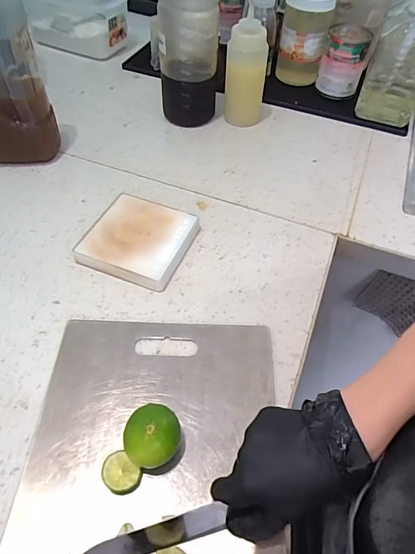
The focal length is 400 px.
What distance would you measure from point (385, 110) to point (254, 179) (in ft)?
1.004

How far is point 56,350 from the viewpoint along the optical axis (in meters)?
0.444

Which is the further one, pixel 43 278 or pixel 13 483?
pixel 43 278

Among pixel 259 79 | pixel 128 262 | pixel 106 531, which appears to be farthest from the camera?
pixel 259 79

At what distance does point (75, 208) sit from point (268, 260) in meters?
0.280

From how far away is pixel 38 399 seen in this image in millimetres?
413

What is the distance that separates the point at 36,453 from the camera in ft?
1.257

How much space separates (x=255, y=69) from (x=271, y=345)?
45.2 cm

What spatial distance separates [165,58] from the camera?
23.89 inches

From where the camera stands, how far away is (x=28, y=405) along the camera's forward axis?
1.347 feet

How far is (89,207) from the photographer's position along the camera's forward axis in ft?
1.878

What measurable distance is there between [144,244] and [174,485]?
27.2 cm

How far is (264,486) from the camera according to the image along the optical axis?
1.035 ft

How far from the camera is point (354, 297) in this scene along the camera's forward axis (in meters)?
0.667

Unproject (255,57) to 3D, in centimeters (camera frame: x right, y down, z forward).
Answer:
(7.6, -34.8, 61.1)

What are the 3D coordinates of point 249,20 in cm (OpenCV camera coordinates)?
(6.4, -38.8, 58.0)

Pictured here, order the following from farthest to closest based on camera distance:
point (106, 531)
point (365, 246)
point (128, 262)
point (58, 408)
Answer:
1. point (365, 246)
2. point (128, 262)
3. point (58, 408)
4. point (106, 531)

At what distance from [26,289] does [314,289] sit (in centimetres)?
34.9

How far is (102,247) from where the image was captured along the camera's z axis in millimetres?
502

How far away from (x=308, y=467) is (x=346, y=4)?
2.681 feet

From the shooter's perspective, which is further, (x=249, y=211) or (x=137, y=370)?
(x=249, y=211)

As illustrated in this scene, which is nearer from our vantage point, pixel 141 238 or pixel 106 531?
pixel 106 531

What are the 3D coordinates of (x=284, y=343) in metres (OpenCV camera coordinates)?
(0.087, 0.074, 0.458)
